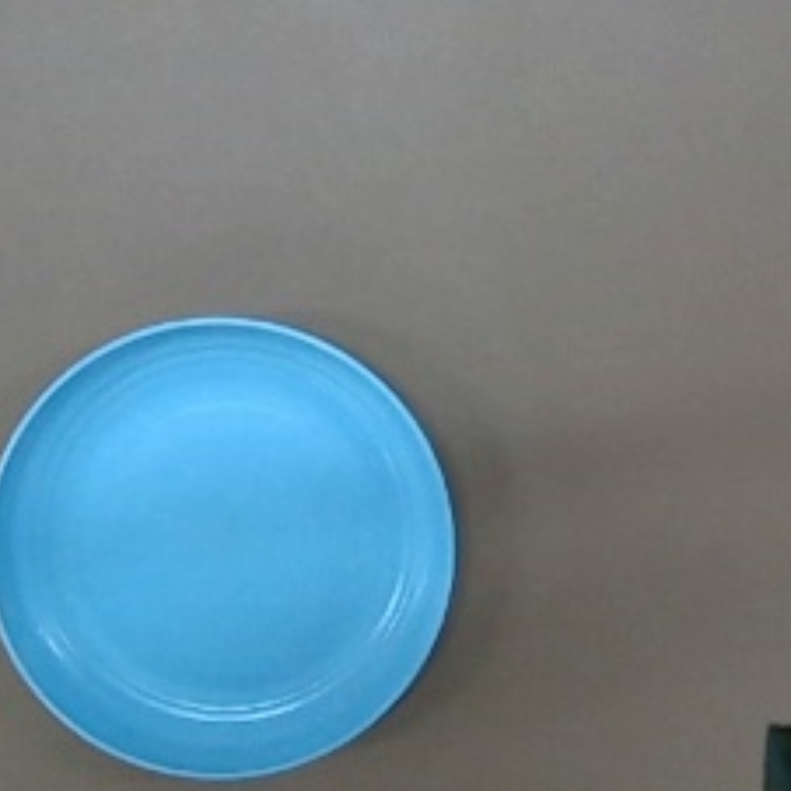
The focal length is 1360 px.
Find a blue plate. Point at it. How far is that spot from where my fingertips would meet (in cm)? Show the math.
Where the fingertips would meet: at (370, 752), depth ≈ 16.4 cm
Blue plate: at (215, 512), depth ≈ 59.1 cm
Ahead = object depth − fingertip depth = 59.1 − 16.4 = 42.7 cm
Right of the fingertips ≈ -9.4 cm
Down from the fingertips ≈ 5.7 cm
Straight-line distance = √(ahead² + right² + down²) = √(42.7² + (-9.4)² + 5.7²) = 44.1 cm
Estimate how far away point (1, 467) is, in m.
0.565
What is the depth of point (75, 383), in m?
0.572
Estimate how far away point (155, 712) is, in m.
0.591
